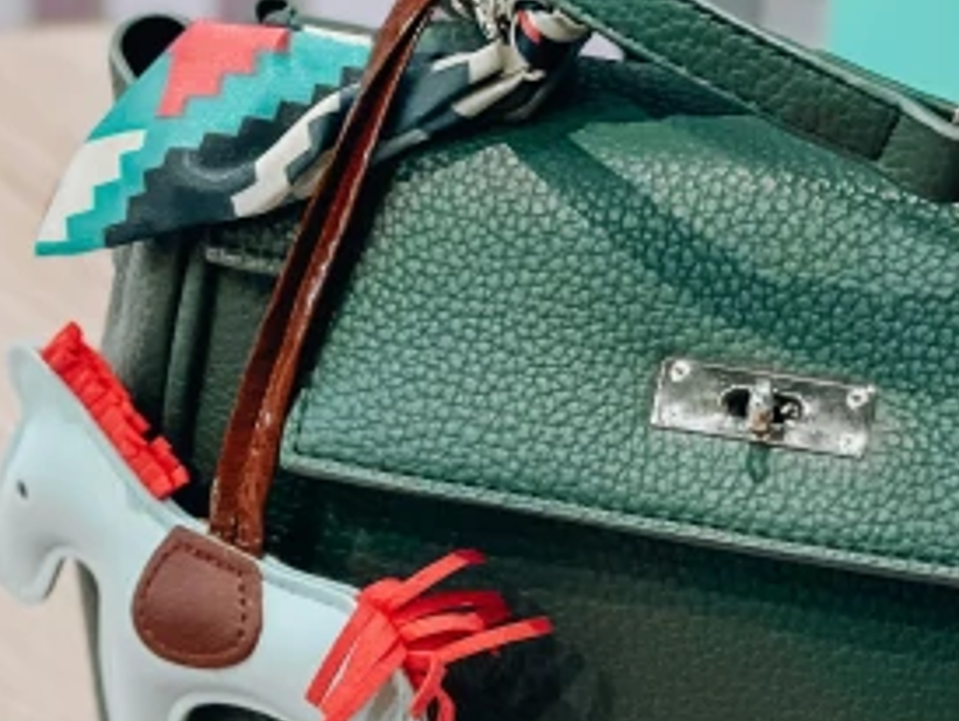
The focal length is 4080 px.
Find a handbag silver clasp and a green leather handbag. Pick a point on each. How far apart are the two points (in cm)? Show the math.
Handbag silver clasp: at (764, 407), depth ≈ 72.0 cm
Green leather handbag: at (705, 512), depth ≈ 72.0 cm
Offset in the image plane ≈ 2.1 cm
Depth offset = 72.0 − 72.0 = 0.0 cm
Straight-line distance = √(offset in the image plane² + depth offset²) = √(2.1² + 0.0²) = 2.1 cm
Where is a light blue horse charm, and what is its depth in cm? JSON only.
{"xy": [285, 645], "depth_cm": 75.3}
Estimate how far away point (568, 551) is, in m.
0.740
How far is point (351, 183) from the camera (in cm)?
73.8
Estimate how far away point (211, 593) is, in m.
0.756
